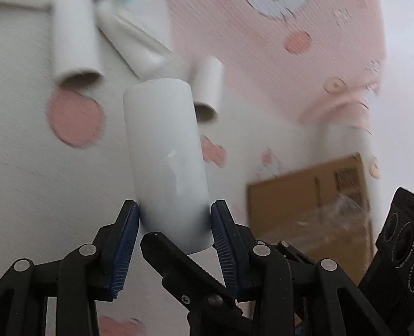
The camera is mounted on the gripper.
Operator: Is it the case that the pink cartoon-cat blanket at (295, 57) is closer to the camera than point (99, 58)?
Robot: No.
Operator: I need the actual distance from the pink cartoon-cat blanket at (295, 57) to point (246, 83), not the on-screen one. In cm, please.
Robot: About 14.6 cm.
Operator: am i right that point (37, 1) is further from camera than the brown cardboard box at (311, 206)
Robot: No.
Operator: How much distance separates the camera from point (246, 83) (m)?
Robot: About 0.457 m.
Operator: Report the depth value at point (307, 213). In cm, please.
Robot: About 30.7 cm.
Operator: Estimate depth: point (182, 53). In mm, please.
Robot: About 311 mm.
